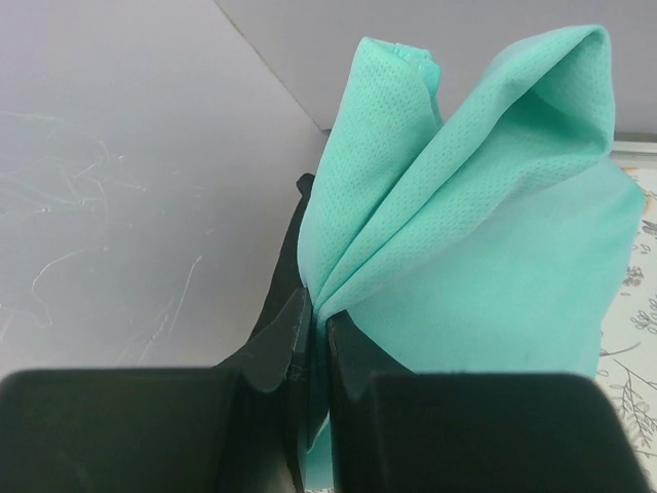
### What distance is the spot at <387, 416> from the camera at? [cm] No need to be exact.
3 centimeters

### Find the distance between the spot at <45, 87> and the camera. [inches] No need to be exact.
11 inches

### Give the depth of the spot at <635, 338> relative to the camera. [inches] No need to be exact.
12 inches

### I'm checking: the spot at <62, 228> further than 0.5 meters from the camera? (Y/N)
N

